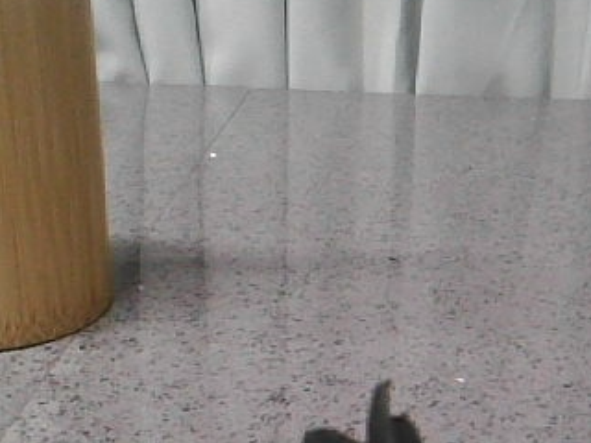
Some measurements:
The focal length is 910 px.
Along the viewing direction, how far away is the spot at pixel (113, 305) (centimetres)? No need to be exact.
The camera sees the spot at pixel (113, 305) at a depth of 38cm.
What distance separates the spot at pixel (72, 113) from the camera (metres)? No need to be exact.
Relative to the camera, the spot at pixel (72, 113) sits at a depth of 0.34m.
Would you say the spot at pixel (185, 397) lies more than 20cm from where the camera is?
Yes.
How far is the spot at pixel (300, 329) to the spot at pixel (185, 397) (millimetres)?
The spot at pixel (300, 329) and the spot at pixel (185, 397) sit about 64mm from each other.
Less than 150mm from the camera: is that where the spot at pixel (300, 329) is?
No.
